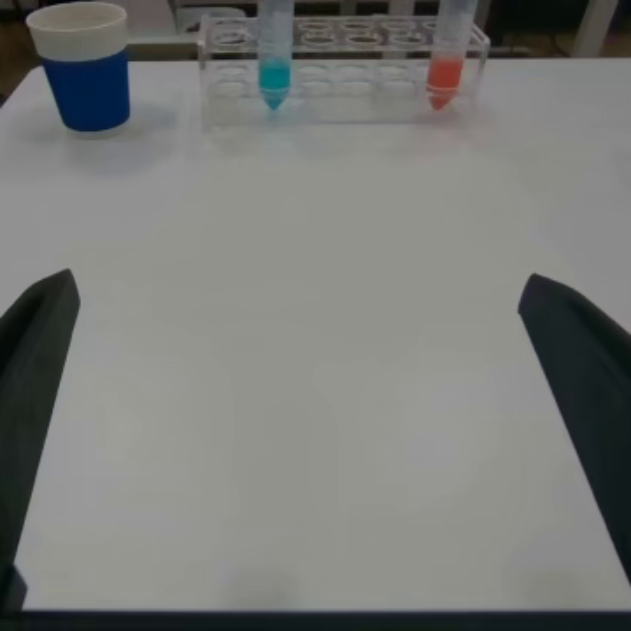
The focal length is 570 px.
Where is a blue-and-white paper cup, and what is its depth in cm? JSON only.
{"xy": [86, 88], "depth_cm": 45.2}
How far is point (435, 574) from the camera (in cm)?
21.8
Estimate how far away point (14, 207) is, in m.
0.41
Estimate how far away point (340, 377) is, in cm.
28.9
